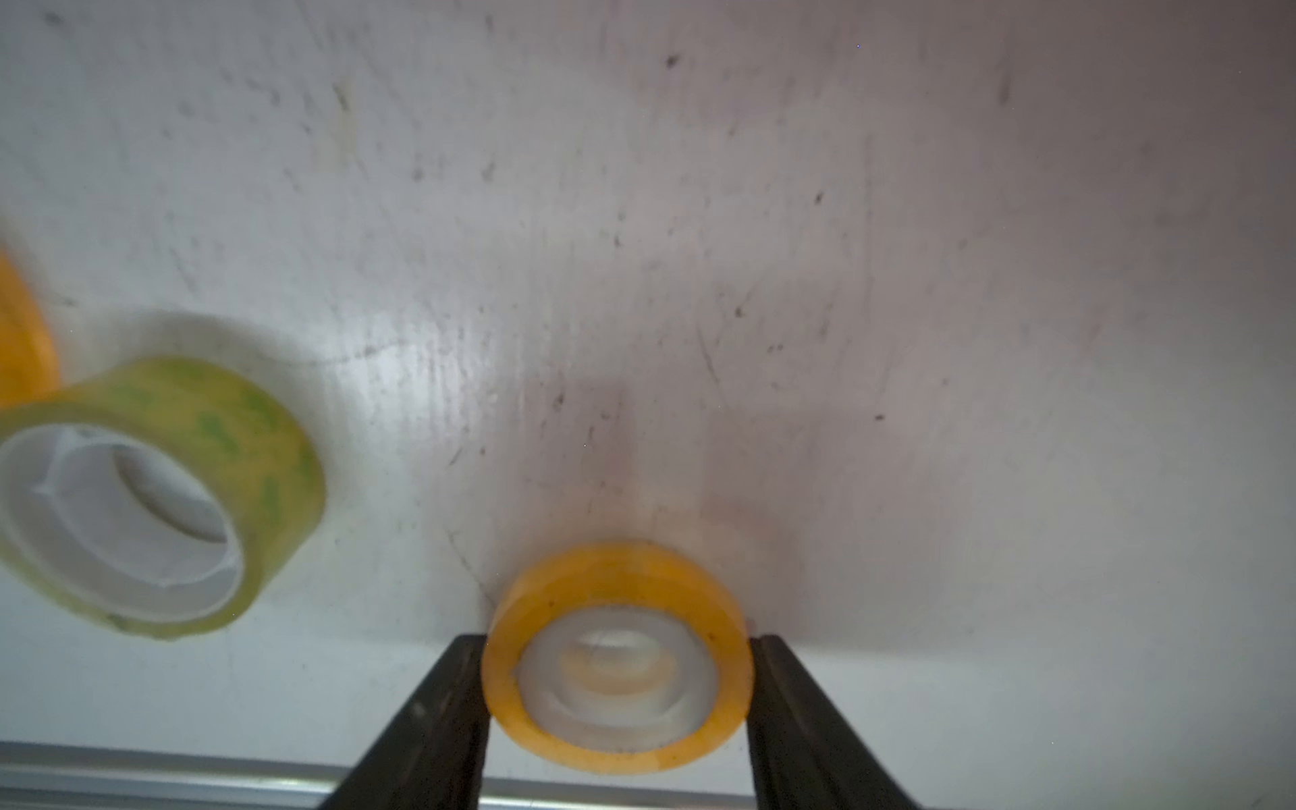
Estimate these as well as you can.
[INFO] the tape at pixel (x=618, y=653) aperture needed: 5.0 cm
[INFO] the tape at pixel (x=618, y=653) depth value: 9.9 cm
